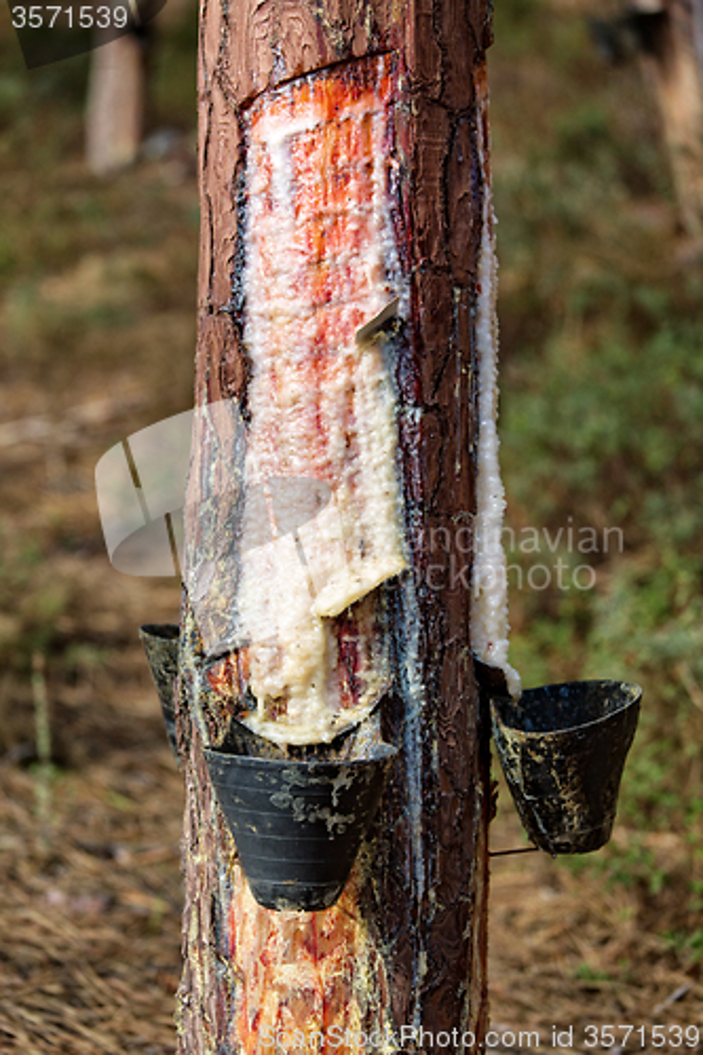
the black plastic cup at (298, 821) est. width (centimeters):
14.5
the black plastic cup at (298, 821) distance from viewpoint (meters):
0.916
